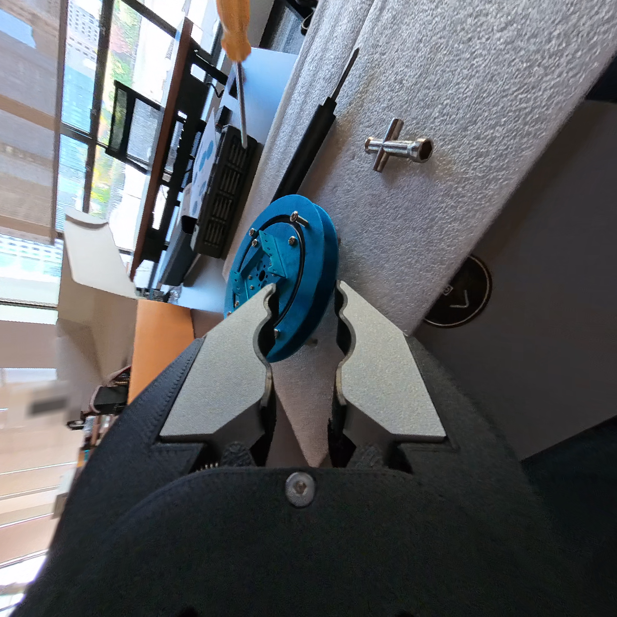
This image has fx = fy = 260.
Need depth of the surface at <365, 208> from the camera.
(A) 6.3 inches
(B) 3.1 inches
A
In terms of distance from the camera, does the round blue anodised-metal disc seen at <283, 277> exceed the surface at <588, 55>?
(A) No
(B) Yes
B
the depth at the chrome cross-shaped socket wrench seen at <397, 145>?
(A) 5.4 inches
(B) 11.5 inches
A
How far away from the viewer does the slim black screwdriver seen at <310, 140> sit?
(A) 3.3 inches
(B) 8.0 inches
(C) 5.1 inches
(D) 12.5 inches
B
